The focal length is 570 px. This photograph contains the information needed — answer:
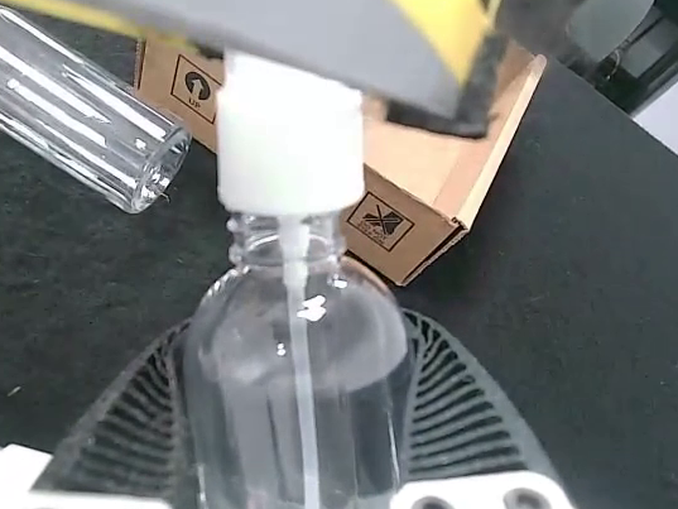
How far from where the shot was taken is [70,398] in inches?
7.31

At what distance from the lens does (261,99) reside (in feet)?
0.274

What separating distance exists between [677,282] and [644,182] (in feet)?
0.239

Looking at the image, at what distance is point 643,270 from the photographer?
0.329m

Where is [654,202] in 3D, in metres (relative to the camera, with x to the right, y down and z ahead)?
(0.199, -0.033, 0.368)

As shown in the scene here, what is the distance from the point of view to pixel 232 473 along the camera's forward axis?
0.100 m

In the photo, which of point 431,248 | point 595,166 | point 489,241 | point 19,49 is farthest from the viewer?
point 595,166

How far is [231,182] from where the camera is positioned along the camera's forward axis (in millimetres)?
90

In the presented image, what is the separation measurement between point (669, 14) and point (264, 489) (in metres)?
1.779

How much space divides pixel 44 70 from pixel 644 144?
14.65 inches

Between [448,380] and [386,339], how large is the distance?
0.013 meters

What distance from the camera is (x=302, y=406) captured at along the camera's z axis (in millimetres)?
96

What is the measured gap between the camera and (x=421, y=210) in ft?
0.762

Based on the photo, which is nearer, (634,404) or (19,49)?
(19,49)

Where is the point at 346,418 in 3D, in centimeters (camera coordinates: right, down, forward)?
(0.1, 2.8, 9.8)

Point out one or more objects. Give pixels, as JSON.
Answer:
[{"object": "clear bottle", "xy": [296, 369]}]

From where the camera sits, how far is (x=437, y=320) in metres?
0.256

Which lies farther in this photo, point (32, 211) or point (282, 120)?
point (32, 211)
